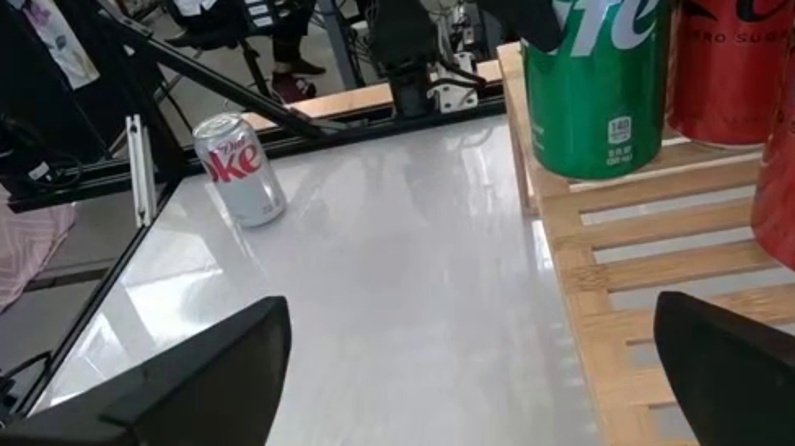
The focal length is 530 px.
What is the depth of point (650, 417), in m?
0.171
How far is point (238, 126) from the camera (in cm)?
56.9
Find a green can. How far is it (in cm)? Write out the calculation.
Location: (595, 82)
Opposite edges: (523, 54), (666, 64)
Span in pixels = √((666 - 523)² + (64 - 54)²) = 143 px
Actual span ≈ 6.2 cm
Depth = focal length × actual span / span in pixels = 530 × 6.2 / 143 = 23.0 cm
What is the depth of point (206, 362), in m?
0.076
